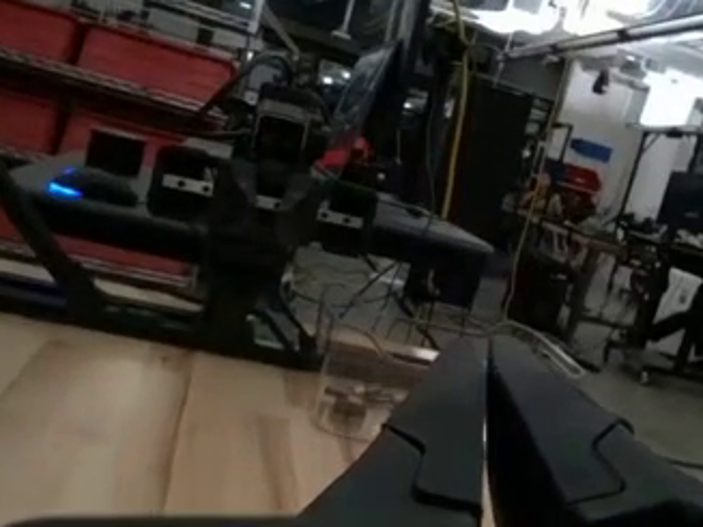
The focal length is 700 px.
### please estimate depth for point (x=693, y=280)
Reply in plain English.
That's 4534 millimeters.

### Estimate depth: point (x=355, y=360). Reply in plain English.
It's roughly 817 millimeters from the lens.

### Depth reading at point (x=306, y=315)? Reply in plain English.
That's 878 millimeters.

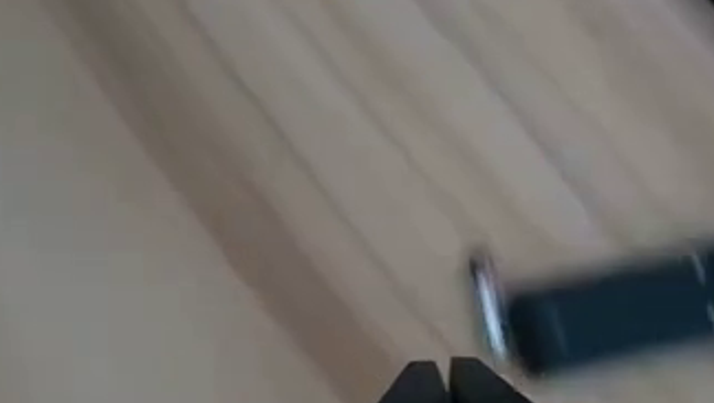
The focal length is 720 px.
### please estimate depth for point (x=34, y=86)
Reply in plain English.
That's 304 millimeters.

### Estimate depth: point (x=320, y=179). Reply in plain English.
It's roughly 311 millimeters from the lens.

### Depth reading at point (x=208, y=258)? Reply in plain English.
That's 292 millimeters.

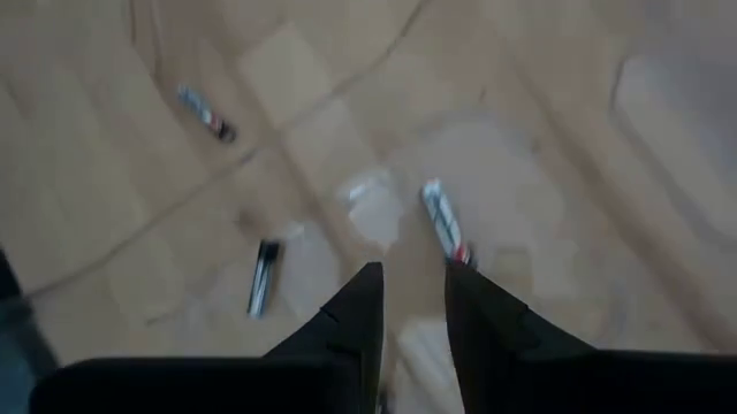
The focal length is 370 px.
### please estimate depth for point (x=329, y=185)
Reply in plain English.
That's 215 millimeters.

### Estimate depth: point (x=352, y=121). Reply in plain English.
It's roughly 215 millimeters from the lens.

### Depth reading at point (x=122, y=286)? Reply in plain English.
That's 233 millimeters.

